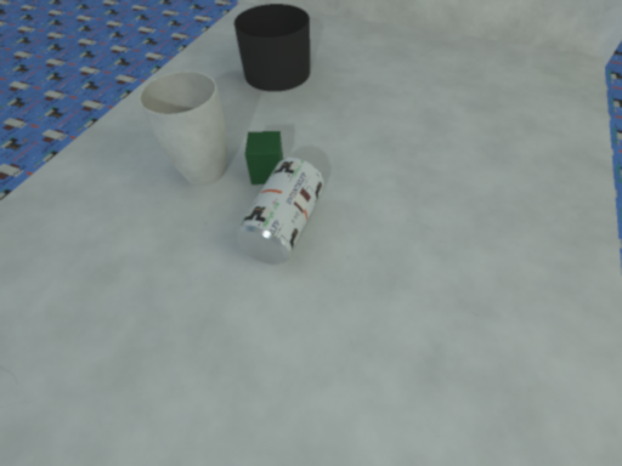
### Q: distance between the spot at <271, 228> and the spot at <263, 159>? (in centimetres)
13.0 cm

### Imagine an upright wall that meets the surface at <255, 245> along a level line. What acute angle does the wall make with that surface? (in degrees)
0°

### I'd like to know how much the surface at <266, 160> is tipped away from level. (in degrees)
90°

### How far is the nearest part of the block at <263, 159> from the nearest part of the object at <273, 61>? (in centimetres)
18.2 cm

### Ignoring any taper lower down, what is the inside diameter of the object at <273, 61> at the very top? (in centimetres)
12.2 cm

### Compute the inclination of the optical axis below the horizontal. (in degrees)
53°

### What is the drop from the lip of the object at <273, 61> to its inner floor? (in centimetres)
9.2 cm

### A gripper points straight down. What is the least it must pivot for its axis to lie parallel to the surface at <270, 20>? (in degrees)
1°

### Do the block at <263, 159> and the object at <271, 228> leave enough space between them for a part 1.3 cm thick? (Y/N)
N

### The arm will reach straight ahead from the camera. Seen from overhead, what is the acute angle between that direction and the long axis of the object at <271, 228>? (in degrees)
23°

